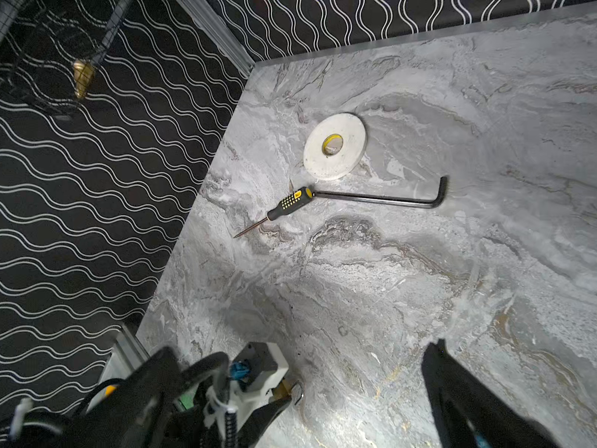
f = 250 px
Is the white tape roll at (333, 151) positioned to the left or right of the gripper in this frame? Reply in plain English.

To grasp the white tape roll at (333, 151), the jaws have to slide right.

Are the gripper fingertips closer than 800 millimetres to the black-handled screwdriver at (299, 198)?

yep

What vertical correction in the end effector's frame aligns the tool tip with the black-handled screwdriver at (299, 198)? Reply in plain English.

The gripper's vertical error to the black-handled screwdriver at (299, 198), expressed in its own frame, is 75 millimetres down.

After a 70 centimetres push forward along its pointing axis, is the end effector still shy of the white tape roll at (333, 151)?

nope

